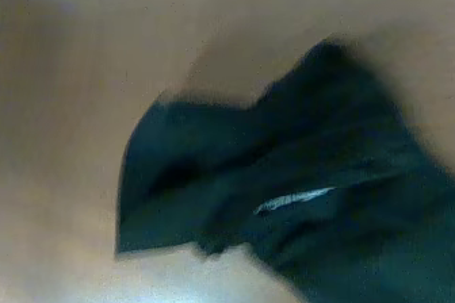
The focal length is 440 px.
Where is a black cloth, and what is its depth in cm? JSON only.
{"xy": [297, 176], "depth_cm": 35.0}
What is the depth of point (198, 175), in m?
0.363
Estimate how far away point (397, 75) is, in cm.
35.8
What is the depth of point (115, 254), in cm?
51.3
